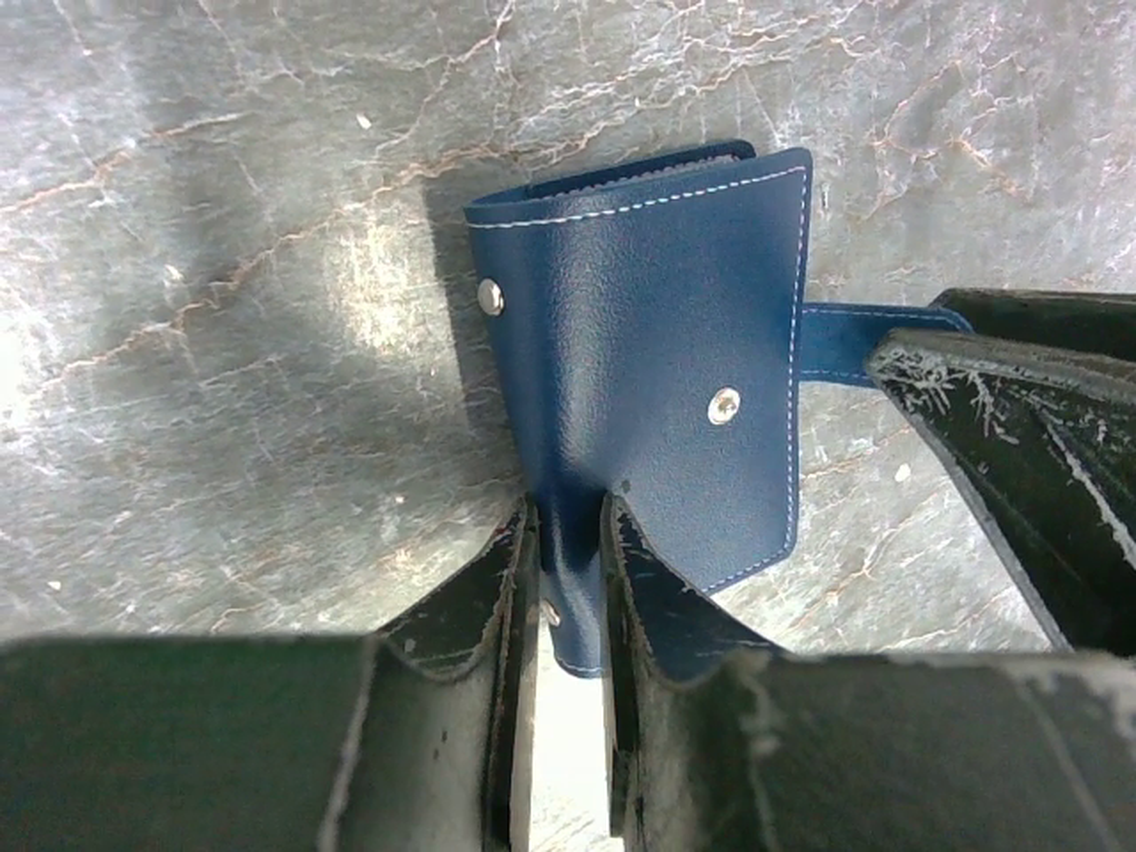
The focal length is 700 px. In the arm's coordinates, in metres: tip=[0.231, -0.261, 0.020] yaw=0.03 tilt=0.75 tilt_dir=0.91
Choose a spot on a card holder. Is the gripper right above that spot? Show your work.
Card holder: at (657, 339)
Where the gripper would land: (569, 519)
Error right in the picture ≈ 0.015 m
Error up in the picture ≈ 0.039 m
Picture right, in the arm's axes = (cos(yaw), sin(yaw)) = (cos(0.03), sin(0.03)) = (1.000, 0.030)
Picture up, in the arm's axes = (-sin(yaw), cos(yaw)) = (-0.030, 1.000)
Move = error right × picture right + error up × picture up = 0.015 × (1.000, 0.030) + 0.039 × (-0.030, 1.000) = (0.014, 0.039) m
Target = tip + move = (0.231, -0.261) + (0.014, 0.039) = (0.245, -0.222) m
Length of the move = √(0.014² + 0.039²) = 0.041 m
Lined up (within 0.02 m)? 0.041 ≥ 0.02, so no
